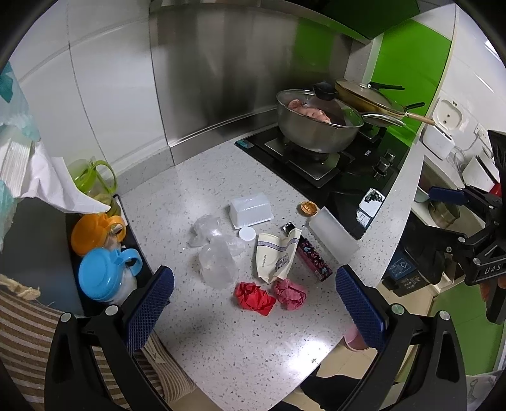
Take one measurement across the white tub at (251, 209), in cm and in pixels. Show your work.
Actual size ≈ 5.4 cm
Edges: (246, 197), (253, 224)
Size in the image = √((253 − 246)² + (224 − 197)²) = 28 px
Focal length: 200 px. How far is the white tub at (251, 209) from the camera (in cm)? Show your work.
Distance from the camera = focal length × actual size / size in the image = 200 × 5.4 / 28 = 38.6 cm
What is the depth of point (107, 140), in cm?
30.2
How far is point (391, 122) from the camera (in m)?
0.424
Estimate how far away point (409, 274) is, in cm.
87.6
